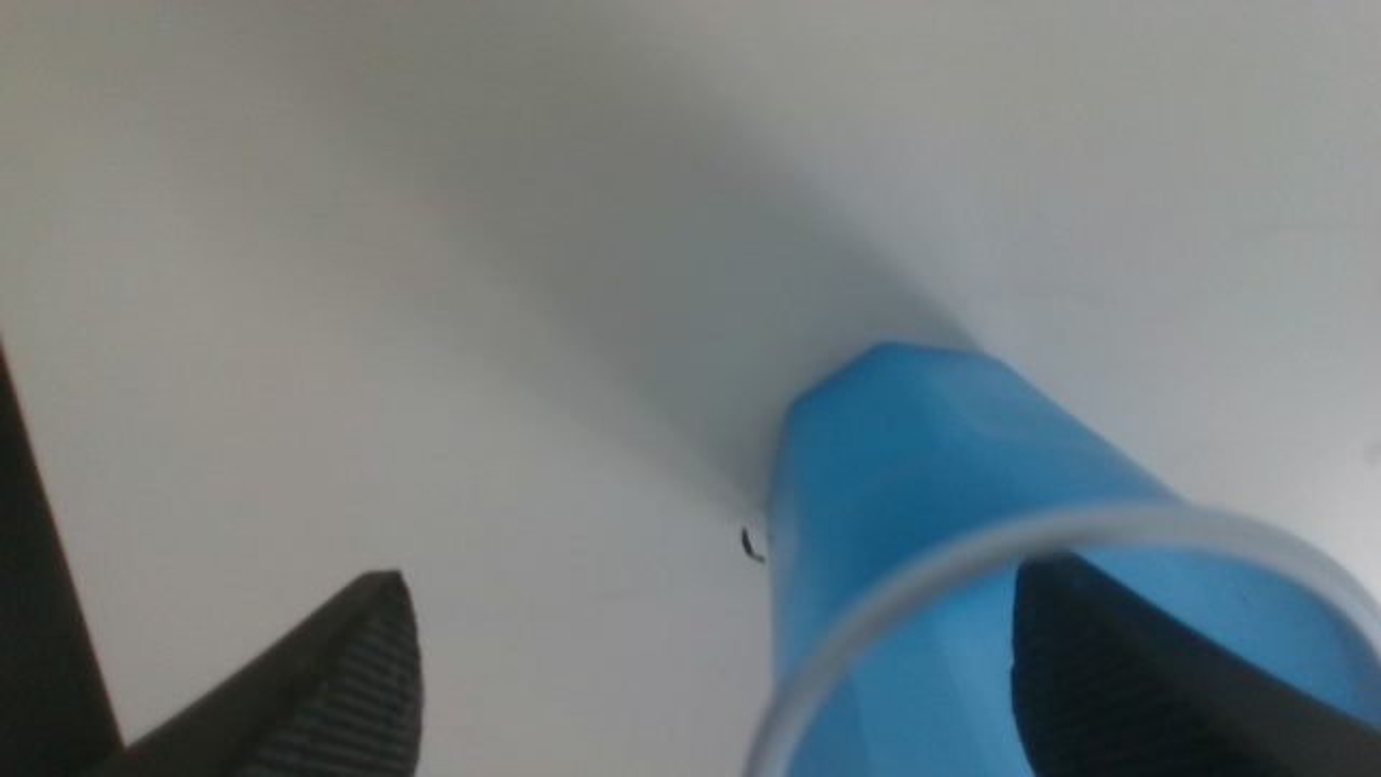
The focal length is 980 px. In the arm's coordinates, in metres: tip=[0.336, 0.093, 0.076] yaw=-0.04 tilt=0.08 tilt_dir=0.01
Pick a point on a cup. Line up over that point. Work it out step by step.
Cup: pixel (950, 486)
Where the gripper would land: (687, 457)
Error right in the image ~ 0.042 m
Error up in the image ~ -0.001 m
Image right, in the arm's axes = (cos(yaw), sin(yaw)) = (cos(-0.04), sin(-0.04)) = (0.999, -0.040)
Image up, in the arm's axes = (-sin(yaw), cos(yaw)) = (0.040, 0.999)
Move = error right * image right + error up * image up = 0.042 * (0.999, -0.040) + (-0.001) * (0.040, 0.999) = (0.042, -0.003) m
Target = tip + move = (0.336, 0.093) + (0.042, -0.003) = (0.378, 0.090) m
Distance to move = sqrt(0.042**2 + (-0.003)**2) = 0.042 m
Lined up before moving (within 0.02 m)? 0.042 >= 0.02, so no
